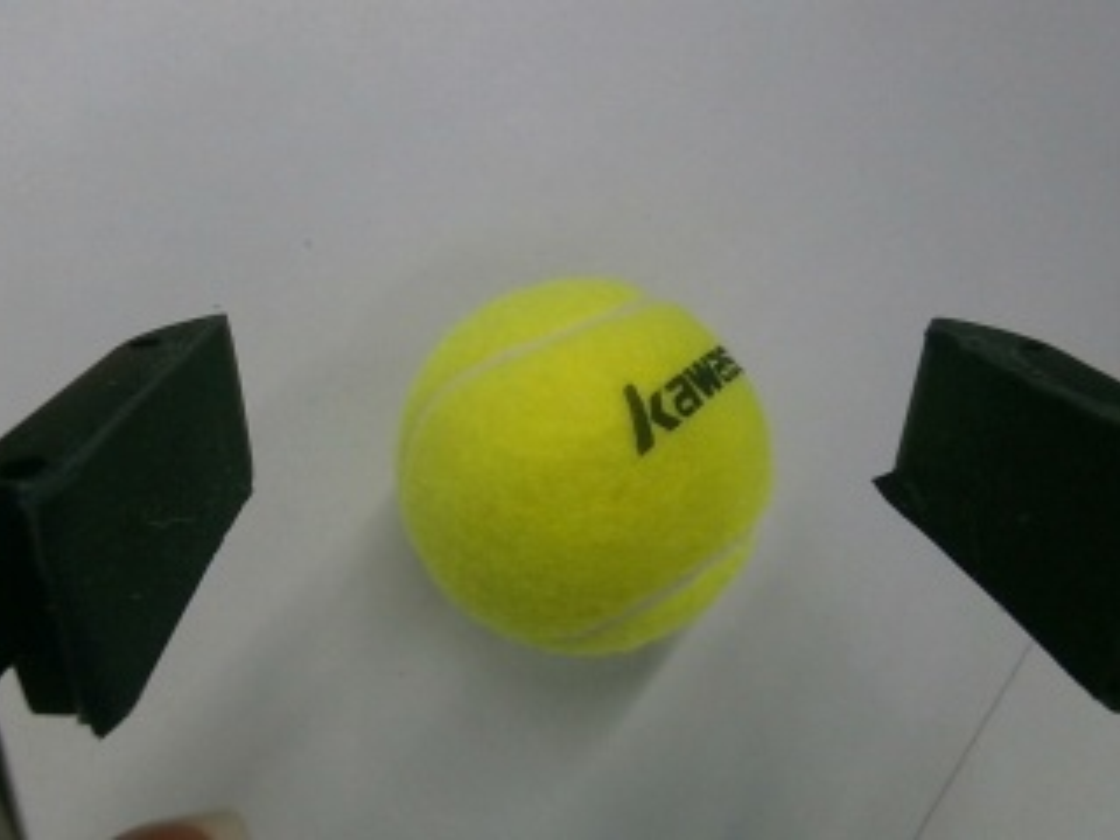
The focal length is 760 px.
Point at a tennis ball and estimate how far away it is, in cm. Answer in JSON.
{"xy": [582, 467], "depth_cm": 10.7}
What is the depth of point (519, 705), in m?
0.153
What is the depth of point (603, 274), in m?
0.191
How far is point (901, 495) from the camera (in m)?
0.096
